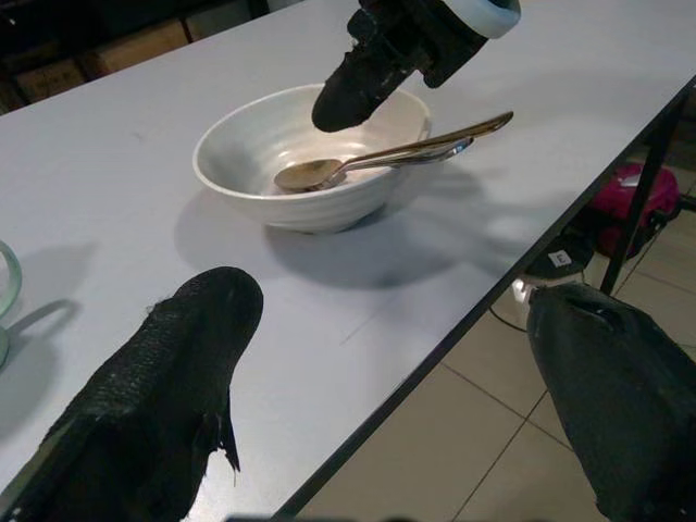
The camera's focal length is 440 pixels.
Between the surface at x=539, y=135 and the surface at x=348, y=286, the nearer to the camera turns out to be the surface at x=348, y=286.
The estimated depth of the surface at x=446, y=282 from the camera is 26.0 cm.
Along the camera's viewing axis, the surface at x=467, y=178 is 32.6 cm out.
